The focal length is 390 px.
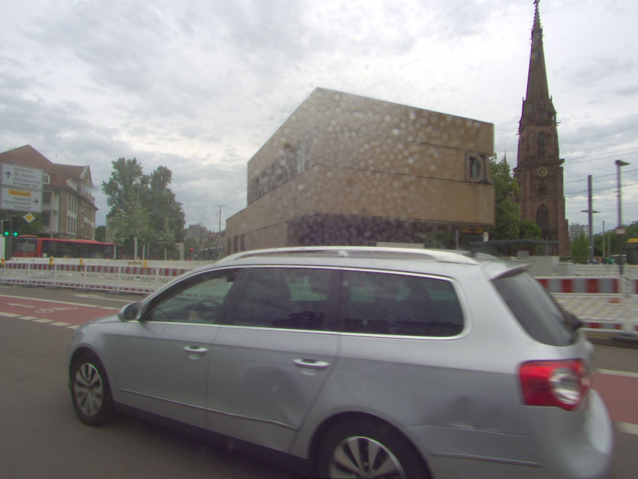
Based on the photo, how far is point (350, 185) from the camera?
50.7ft

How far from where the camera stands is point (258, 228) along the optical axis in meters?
23.8

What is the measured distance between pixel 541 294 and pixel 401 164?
15101 mm

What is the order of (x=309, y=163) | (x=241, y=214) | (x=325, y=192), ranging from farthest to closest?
(x=241, y=214), (x=309, y=163), (x=325, y=192)

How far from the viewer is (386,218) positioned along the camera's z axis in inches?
633

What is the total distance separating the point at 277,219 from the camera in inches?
782

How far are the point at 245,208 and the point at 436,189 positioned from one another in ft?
47.9

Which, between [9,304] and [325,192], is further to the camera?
[325,192]

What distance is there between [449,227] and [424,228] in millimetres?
1241

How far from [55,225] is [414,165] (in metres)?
87.2

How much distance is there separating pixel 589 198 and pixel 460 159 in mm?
14852

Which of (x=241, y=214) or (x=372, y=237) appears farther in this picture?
(x=241, y=214)

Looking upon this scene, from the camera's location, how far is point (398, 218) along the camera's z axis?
641 inches

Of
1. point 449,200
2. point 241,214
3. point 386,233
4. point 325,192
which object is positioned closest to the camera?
point 325,192

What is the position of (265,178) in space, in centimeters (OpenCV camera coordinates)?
(-300, -332, 2234)

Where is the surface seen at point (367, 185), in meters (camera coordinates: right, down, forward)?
(1.94, -2.08, 15.74)

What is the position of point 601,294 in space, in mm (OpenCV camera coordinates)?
(5030, 944, 6782)

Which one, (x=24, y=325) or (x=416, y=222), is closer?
(x=24, y=325)

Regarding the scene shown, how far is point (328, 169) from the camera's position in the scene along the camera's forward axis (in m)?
15.1

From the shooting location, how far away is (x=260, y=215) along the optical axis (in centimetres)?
2330

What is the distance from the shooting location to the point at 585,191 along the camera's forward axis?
26.6 m

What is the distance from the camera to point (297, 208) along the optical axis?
17.0 metres

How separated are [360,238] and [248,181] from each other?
35.0 feet
